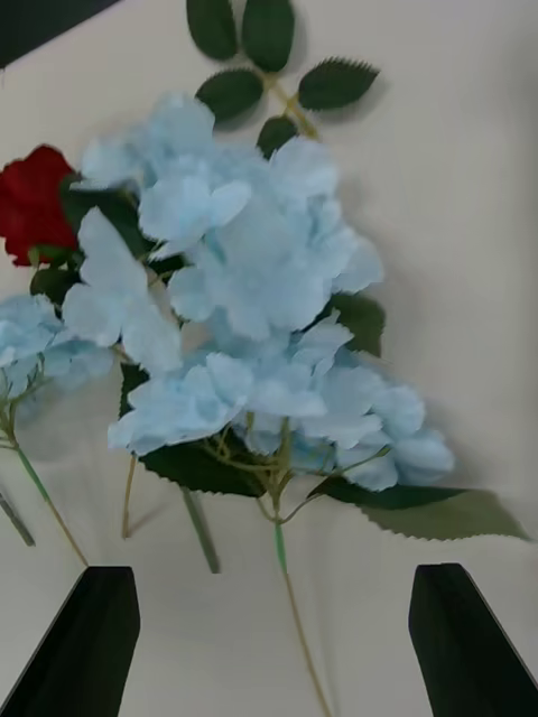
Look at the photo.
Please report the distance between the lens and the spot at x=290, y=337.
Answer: Around 21.3 centimetres.
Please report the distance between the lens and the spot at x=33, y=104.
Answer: Around 34.9 centimetres.
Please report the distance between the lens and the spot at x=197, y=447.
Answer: Around 25.1 centimetres.
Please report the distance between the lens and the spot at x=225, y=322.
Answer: Around 19.6 centimetres.
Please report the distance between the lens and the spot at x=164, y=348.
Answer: Around 20.1 centimetres.
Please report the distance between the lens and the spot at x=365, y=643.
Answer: Around 27.7 centimetres.
